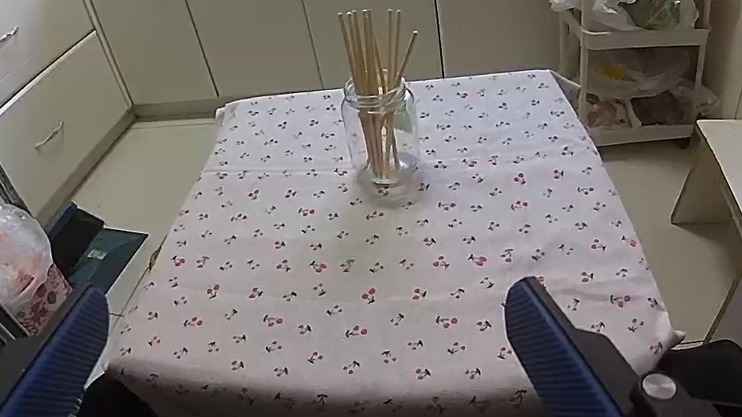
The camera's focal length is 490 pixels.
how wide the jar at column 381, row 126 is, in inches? 3.2in wide.
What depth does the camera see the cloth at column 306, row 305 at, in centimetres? 44.7cm or so.
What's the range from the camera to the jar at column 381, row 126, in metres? The jar at column 381, row 126 sits about 0.534m away.
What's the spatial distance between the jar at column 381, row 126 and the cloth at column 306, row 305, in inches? Approximately 8.3in.
